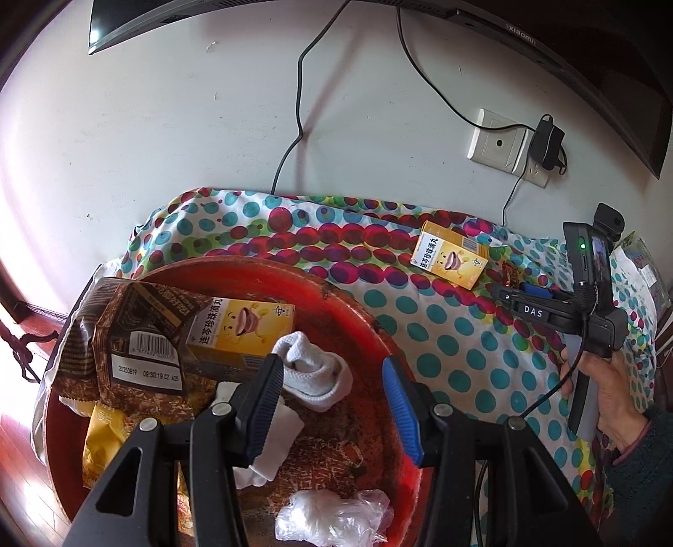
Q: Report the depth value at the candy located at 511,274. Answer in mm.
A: Maybe 294 millimeters.
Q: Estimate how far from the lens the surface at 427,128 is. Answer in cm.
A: Maybe 28.7 centimeters.
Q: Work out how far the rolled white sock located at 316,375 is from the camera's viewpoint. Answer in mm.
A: 145 millimeters.
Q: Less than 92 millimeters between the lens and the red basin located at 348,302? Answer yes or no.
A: No
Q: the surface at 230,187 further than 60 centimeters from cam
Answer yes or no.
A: No
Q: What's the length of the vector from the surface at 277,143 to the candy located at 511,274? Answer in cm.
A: Looks like 37.3 centimeters.
